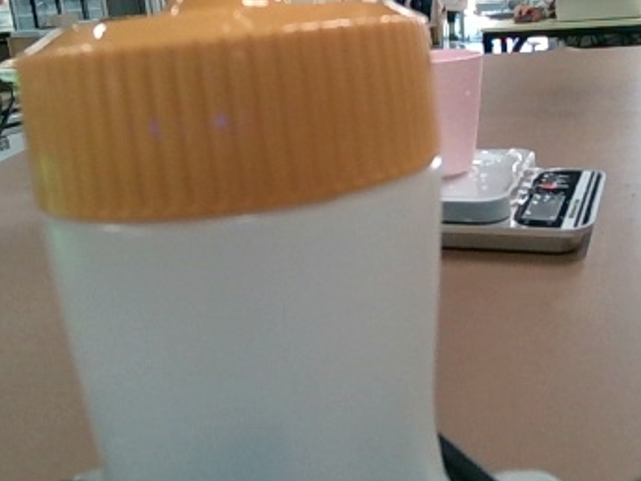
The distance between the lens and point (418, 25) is 8 cm.
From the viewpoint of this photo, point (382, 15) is 8 cm away.
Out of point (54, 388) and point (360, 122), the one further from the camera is point (54, 388).
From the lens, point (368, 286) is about 8 cm away.
